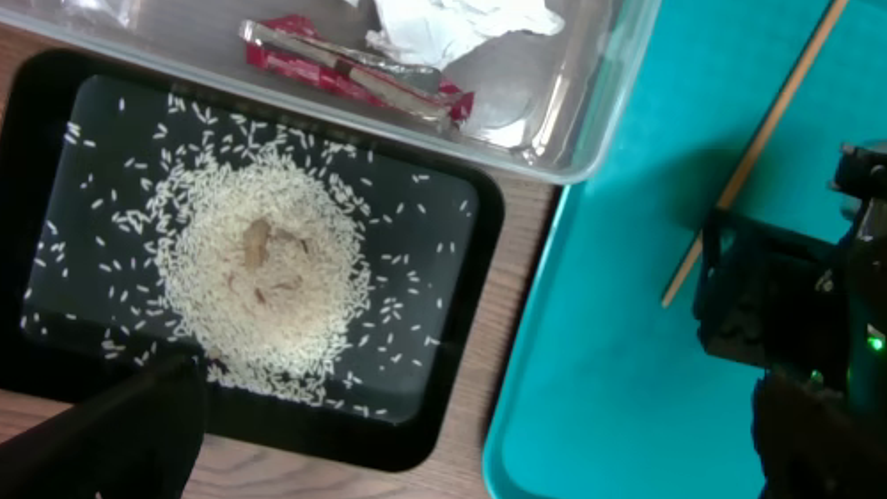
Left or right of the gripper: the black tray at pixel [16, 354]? Hmm, left.
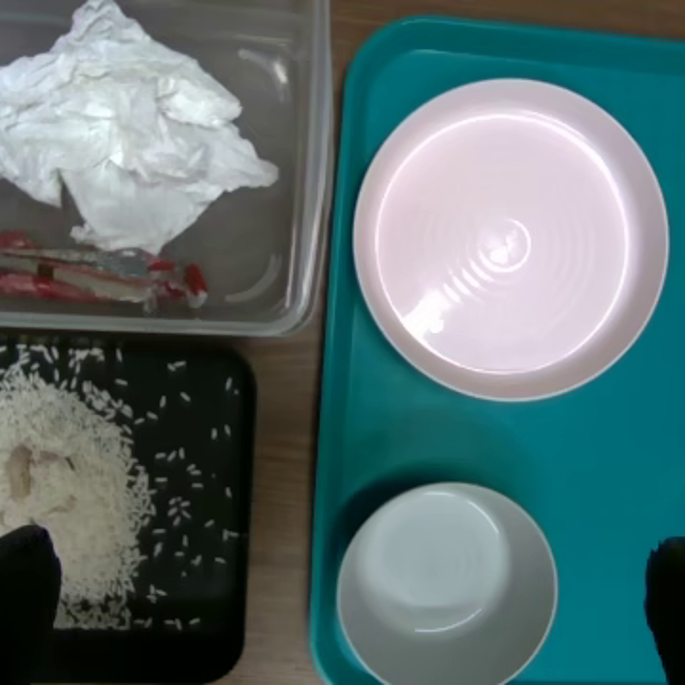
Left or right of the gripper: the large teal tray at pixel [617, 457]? Hmm, right.
